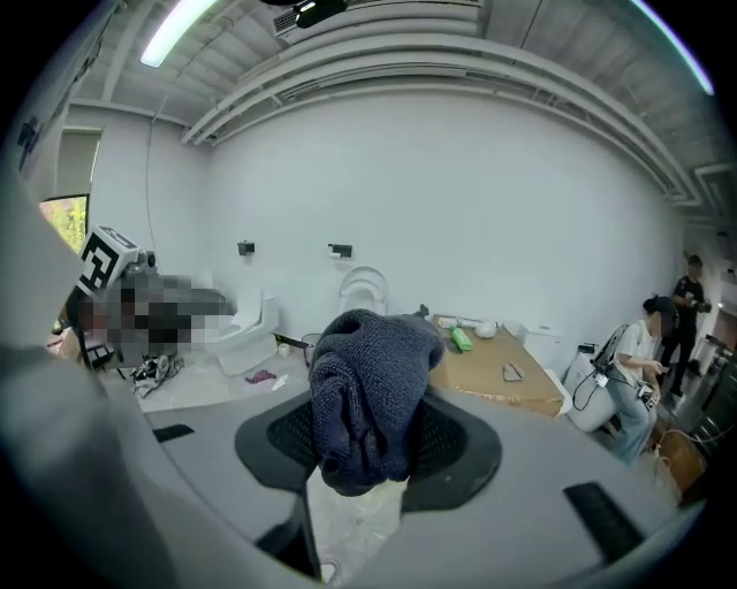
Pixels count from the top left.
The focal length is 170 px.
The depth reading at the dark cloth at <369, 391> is 7.0 cm.
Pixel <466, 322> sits 110.8 cm from the camera.
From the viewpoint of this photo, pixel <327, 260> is 141.6 cm away.
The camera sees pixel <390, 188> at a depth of 114.8 cm.
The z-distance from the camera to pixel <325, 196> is 128.4 cm.
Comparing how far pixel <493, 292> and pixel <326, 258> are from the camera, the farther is pixel <326, 258>.
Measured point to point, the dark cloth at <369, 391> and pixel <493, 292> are 141.1 cm apart.
